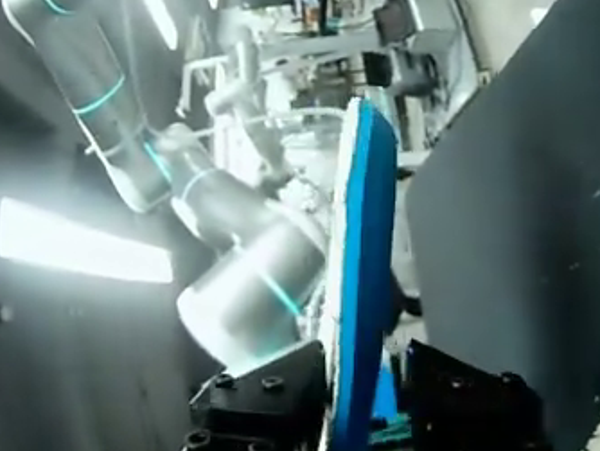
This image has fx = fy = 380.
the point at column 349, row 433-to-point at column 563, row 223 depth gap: 13 cm.
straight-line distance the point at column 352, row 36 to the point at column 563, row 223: 197 cm.
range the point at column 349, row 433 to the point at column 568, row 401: 24 cm.
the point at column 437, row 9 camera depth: 156 cm.
